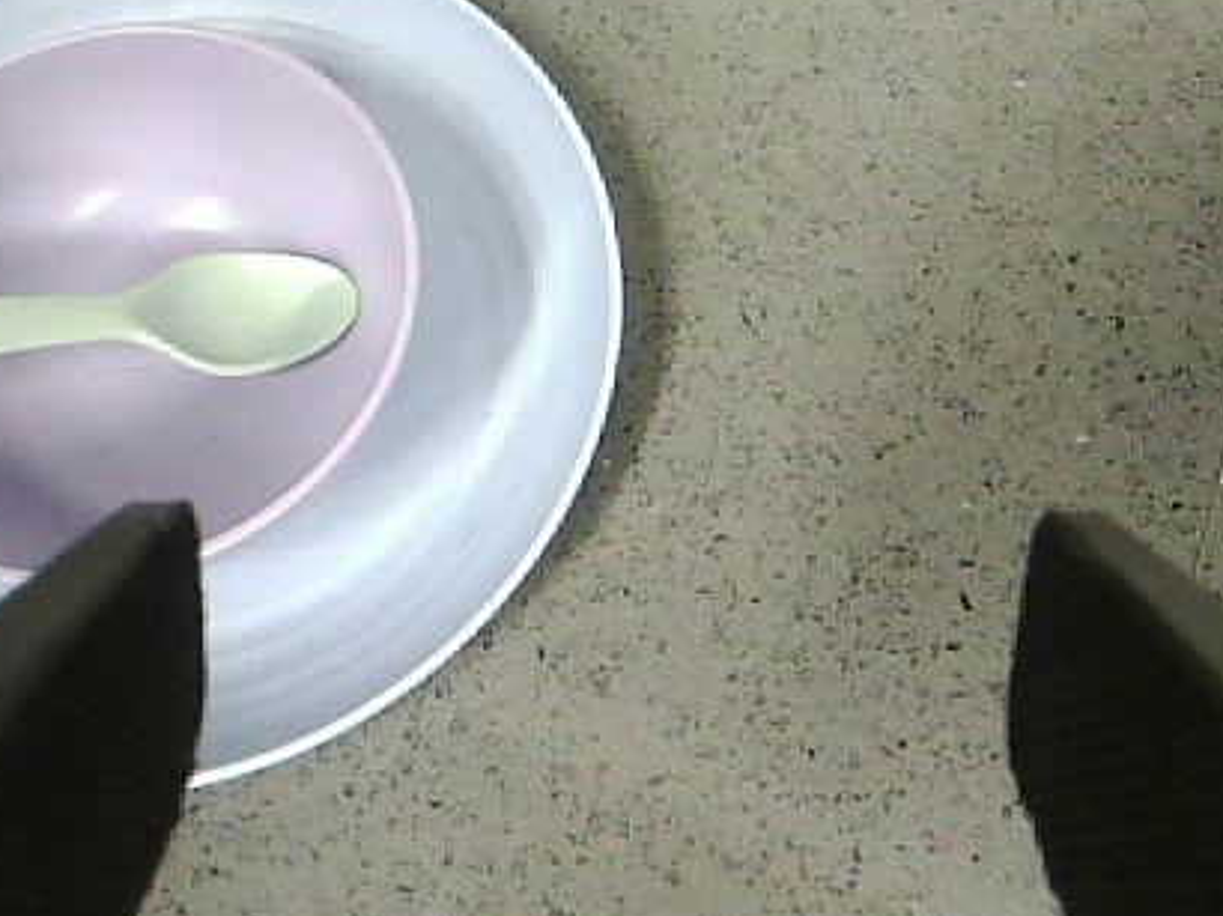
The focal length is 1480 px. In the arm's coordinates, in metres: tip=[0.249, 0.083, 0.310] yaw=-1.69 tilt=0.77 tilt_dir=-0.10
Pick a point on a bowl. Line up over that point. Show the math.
Bowl: pixel (108, 156)
Spot straight below the gripper: (619, 781)
Offset right in the image ≈ -0.130 m
Offset up in the image ≈ 0.147 m
Image right, in the arm's axes = (cos(yaw), sin(yaw)) = (cos(-1.69), sin(-1.69)) = (-0.119, -0.993)
Image up, in the arm's axes = (-sin(yaw), cos(yaw)) = (0.993, -0.119)
Move = offset right × image right + offset up × image up = -0.130 × (-0.119, -0.993) + 0.147 × (0.993, -0.119) = (0.161, 0.112) m
Goal = tip + move = (0.249, 0.083) + (0.161, 0.112) = (0.410, 0.195) m
Length of the move = √(0.161² + 0.112²) = 0.196 m
Already lined up (within 0.02 m)? 0.196 ≥ 0.02, so no
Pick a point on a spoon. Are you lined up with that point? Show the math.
Spoon: pixel (237, 314)
Spot straight below the gripper: (619, 781)
Offset right in the image ≈ -0.094 m
Offset up in the image ≈ 0.106 m
Image right, in the arm's axes = (cos(yaw), sin(yaw)) = (cos(-1.69), sin(-1.69)) = (-0.119, -0.993)
Image up, in the arm's axes = (-sin(yaw), cos(yaw)) = (0.993, -0.119)
Move = offset right × image right + offset up × image up = -0.094 × (-0.119, -0.993) + 0.106 × (0.993, -0.119) = (0.116, 0.081) m
Goal = tip + move = (0.249, 0.083) + (0.116, 0.081) = (0.365, 0.164) m
Length of the move = √(0.116² + 0.081²) = 0.141 m
Lined up (within 0.02 m)? 0.141 ≥ 0.02, so no
